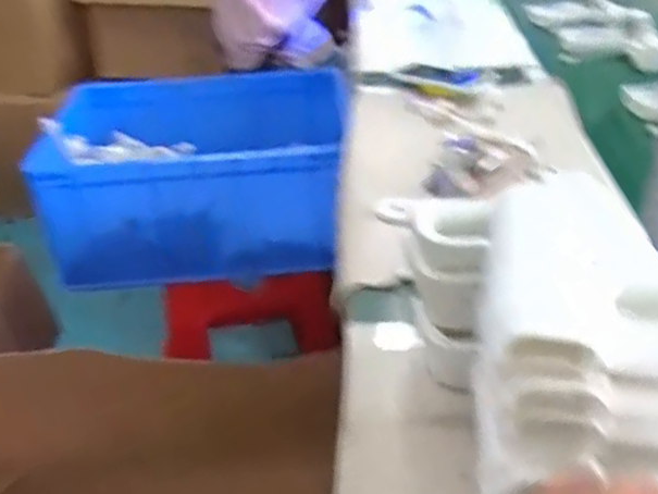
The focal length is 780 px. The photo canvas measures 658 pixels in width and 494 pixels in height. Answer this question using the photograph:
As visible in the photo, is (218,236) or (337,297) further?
(218,236)

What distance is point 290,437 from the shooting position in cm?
108.1

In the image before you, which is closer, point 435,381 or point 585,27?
point 435,381

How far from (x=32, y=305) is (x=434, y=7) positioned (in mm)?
1087

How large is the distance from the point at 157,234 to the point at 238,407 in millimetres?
373

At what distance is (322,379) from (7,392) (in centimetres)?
40.7

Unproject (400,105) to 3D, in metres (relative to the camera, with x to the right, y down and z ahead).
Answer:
(0.118, -0.234, 1.277)

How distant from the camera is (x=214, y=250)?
4.342 feet

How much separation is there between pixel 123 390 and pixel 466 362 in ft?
1.866

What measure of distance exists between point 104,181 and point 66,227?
127mm

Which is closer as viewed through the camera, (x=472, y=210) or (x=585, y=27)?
(x=472, y=210)

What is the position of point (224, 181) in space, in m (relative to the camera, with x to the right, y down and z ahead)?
(-0.163, -0.103, 1.232)

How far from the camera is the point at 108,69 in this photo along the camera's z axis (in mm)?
2362

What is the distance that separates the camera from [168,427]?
107.7 cm

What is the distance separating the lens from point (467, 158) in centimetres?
105.8

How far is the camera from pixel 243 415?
1.072m

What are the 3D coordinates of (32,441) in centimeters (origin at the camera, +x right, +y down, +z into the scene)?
(-39.7, 26.0, 106.4)

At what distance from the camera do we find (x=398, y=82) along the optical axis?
4.329ft

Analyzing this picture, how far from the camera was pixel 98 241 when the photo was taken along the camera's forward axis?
1.317m

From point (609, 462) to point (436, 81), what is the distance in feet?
3.052

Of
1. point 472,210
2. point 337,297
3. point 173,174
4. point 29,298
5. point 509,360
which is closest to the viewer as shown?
point 509,360

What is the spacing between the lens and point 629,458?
45.4 cm

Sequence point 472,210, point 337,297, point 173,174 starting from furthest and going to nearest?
point 173,174 → point 337,297 → point 472,210
